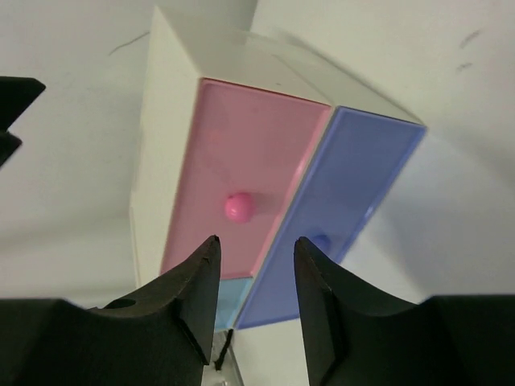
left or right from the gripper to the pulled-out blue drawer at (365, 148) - right
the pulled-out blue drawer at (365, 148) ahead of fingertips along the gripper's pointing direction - 3.1 in
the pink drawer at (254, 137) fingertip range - 2.5 in
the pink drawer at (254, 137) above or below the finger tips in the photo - above
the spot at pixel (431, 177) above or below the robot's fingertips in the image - above
